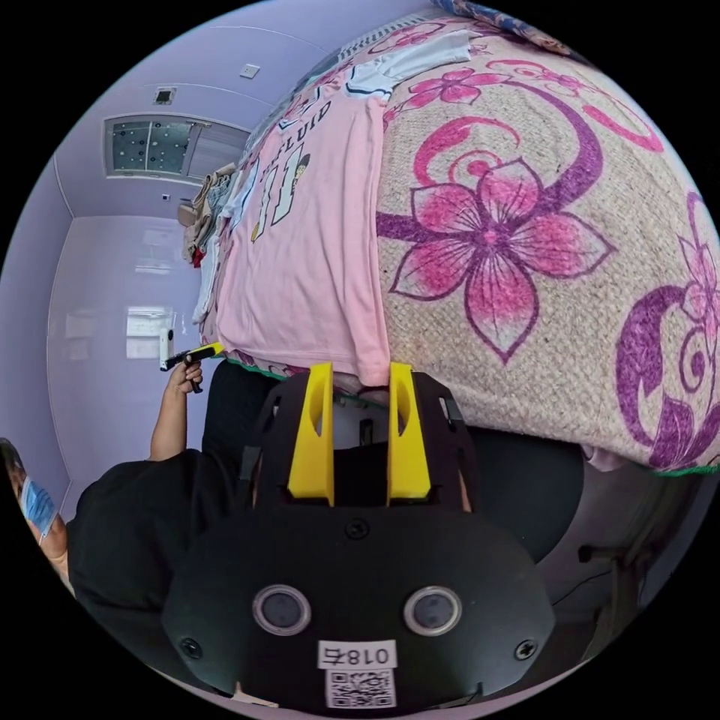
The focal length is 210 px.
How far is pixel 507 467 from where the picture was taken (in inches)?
4.79

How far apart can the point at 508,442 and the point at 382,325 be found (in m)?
0.14

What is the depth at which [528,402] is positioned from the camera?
0.10 meters

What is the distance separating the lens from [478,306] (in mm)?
123

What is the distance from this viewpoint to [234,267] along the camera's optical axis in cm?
53.8

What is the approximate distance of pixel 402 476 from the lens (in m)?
0.06

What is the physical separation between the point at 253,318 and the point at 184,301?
9.569 feet

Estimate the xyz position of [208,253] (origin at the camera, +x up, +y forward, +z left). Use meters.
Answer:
(0.582, 0.827, 0.769)

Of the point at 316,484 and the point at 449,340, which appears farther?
the point at 449,340

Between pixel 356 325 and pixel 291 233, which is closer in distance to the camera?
pixel 356 325

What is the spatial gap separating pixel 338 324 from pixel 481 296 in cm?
14.7

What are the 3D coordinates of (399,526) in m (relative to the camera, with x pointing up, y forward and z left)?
(-0.040, 0.045, -0.010)

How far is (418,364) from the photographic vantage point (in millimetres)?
168

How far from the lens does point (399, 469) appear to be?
0.07 metres

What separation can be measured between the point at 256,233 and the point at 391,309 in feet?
1.51

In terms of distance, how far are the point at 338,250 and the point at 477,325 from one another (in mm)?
165

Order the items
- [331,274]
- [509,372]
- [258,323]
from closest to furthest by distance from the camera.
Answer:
[509,372] → [331,274] → [258,323]

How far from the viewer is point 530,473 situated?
0.11 m

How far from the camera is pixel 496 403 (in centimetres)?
12.1

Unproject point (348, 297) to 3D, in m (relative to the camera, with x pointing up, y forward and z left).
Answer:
(0.071, 0.206, 0.011)

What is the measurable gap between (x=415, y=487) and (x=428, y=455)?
0.52 inches

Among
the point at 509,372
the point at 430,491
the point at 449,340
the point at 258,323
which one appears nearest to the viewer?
the point at 430,491

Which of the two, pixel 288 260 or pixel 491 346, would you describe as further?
pixel 288 260
